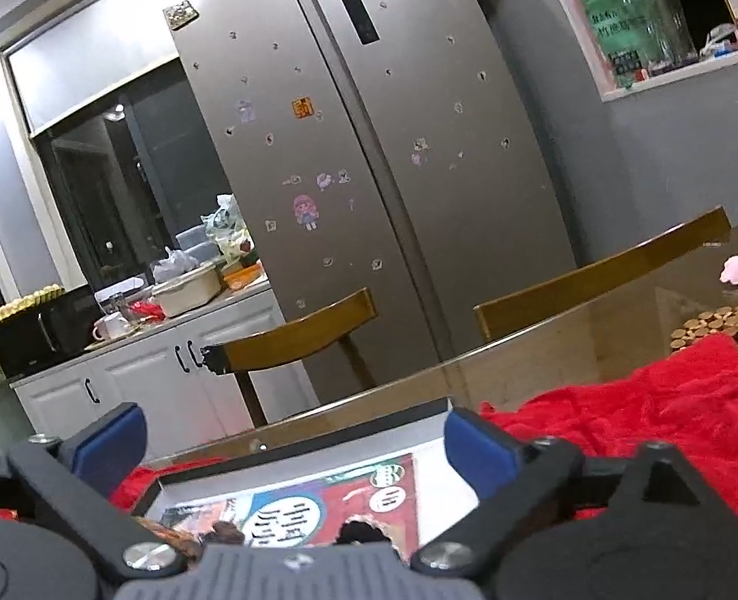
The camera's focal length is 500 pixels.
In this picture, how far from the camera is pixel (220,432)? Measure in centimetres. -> approx. 195.3 cm
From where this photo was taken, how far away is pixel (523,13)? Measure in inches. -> approx. 51.0 in
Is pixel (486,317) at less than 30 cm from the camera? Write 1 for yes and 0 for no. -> 0
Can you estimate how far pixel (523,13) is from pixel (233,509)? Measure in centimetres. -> approx. 147.6 cm
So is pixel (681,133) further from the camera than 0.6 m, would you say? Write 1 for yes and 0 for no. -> 1
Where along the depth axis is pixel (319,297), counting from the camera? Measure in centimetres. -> approx. 149.8 cm
